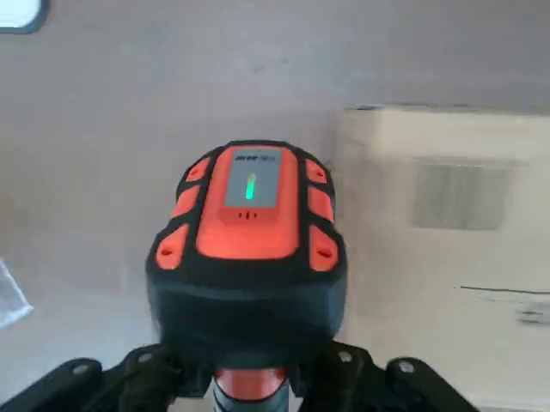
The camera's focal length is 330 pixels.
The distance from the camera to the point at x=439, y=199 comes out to 19.4 cm.
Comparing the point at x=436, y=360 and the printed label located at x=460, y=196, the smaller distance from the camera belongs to the printed label located at x=460, y=196.
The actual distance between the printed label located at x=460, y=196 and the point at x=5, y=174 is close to 56.6 cm.
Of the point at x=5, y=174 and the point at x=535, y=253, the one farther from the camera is the point at x=5, y=174.
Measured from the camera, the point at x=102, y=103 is 42.8 cm away.
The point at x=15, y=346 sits 55.6 cm from the camera.
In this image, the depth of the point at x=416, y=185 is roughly 19.4 cm.
